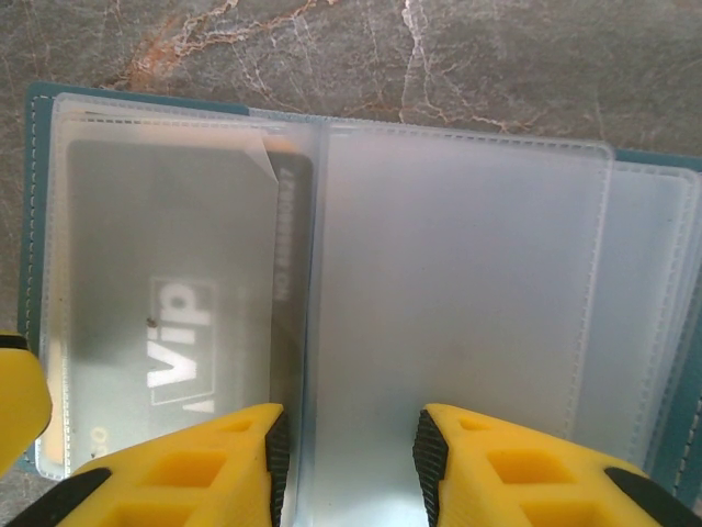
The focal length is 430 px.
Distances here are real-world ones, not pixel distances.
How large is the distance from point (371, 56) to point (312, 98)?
0.015 m

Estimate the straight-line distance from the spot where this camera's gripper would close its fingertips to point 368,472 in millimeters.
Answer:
11

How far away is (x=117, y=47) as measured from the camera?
10.4 cm

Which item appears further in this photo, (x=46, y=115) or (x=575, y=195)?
(x=46, y=115)

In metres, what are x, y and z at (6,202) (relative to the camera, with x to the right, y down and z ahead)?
(-0.096, -0.016, 0.117)

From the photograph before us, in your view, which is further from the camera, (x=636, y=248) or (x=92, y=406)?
(x=92, y=406)

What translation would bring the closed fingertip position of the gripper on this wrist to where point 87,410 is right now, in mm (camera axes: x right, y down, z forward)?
(-66, 2, 11)

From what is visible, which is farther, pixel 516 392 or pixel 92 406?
pixel 92 406

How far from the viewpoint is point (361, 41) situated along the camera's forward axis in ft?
0.298

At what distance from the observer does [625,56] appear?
8.0 cm

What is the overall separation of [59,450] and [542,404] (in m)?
0.125

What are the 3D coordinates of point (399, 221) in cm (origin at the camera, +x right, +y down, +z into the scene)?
(0.9, -0.7, 8.3)

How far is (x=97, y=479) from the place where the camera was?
6.1 cm

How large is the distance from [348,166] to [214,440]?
55 mm

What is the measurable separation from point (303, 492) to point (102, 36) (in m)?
0.119

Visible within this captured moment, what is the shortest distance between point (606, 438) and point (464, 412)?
27 mm

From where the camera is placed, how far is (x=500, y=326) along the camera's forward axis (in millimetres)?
82

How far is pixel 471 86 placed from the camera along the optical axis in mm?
87

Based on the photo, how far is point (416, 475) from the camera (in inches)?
3.49

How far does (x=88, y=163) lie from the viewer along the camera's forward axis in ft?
0.317

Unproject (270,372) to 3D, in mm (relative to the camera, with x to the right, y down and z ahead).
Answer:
(-18, 24, 92)

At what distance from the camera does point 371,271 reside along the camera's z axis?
0.085m

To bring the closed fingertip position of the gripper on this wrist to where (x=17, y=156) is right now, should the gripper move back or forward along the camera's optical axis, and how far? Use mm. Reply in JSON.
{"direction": "forward", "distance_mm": 21}

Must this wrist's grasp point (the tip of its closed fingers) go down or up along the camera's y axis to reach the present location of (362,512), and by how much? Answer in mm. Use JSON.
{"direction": "down", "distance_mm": 19}
